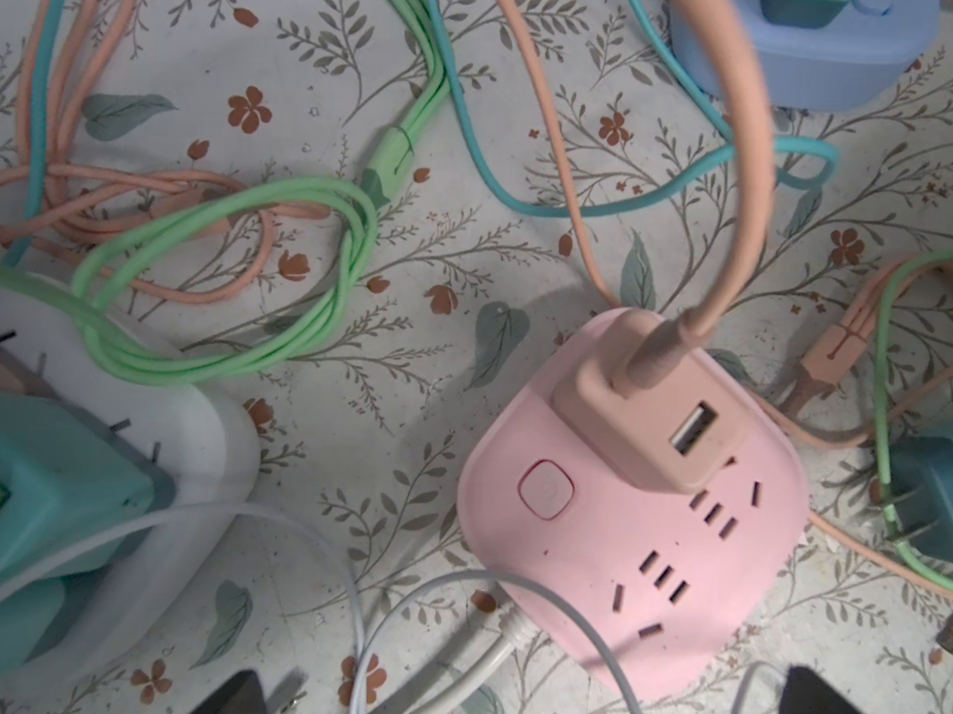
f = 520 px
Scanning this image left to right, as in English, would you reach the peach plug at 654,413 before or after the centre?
after
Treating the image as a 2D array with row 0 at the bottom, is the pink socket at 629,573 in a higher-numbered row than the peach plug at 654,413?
no
